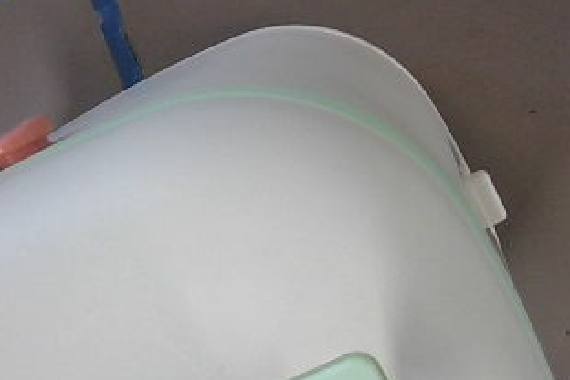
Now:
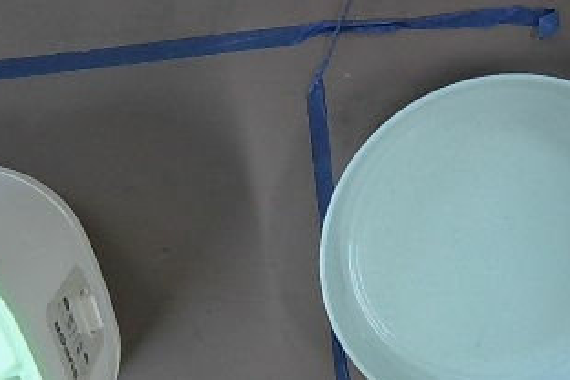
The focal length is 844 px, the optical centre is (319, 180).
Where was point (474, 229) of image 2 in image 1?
out of view
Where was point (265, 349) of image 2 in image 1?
out of view
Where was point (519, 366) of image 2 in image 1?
out of view
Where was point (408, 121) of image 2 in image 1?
out of view
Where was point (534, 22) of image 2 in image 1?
out of view
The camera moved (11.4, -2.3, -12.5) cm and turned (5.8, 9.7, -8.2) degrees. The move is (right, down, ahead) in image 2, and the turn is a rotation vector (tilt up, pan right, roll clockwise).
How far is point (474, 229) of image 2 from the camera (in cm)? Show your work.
In image 1: out of view, so can't triangulate
Depth by eye ≈ 46.6 cm
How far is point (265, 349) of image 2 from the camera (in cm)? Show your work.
In image 1: out of view, so can't triangulate
Depth by eye ≈ 48.7 cm
